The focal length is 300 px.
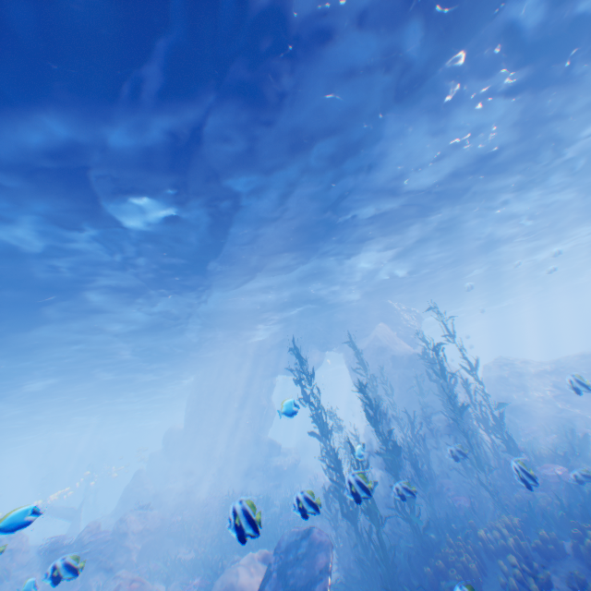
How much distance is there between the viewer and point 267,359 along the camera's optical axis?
2770 centimetres

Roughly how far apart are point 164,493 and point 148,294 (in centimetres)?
2089

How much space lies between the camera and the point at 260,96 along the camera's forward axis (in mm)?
7402

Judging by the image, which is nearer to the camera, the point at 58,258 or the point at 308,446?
the point at 58,258

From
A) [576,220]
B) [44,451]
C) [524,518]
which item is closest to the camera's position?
[524,518]

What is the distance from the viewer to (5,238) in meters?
9.24

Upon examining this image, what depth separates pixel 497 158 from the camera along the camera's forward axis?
12.2 m

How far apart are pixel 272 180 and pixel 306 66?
352 centimetres

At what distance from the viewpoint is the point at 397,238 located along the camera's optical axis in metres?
16.2

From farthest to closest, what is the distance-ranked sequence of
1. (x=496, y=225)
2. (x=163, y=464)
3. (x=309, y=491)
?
(x=163, y=464) → (x=496, y=225) → (x=309, y=491)

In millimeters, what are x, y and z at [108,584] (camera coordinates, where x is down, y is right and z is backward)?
(9835, -6353, -10039)

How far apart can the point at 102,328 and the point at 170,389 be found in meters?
22.1

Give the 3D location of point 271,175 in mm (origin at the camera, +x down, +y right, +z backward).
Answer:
(-3971, -813, -9812)

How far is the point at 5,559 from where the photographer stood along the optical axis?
44.2 feet

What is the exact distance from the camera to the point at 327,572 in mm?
6555

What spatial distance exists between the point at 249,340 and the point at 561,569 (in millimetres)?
22050

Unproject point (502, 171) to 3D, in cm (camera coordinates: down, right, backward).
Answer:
(-552, 921, -1312)

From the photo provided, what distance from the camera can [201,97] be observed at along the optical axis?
705 centimetres

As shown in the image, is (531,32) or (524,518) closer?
(531,32)

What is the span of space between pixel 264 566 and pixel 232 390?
764 inches

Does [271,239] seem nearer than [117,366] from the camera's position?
Yes

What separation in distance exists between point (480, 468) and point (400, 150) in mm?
11192

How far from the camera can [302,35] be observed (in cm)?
646
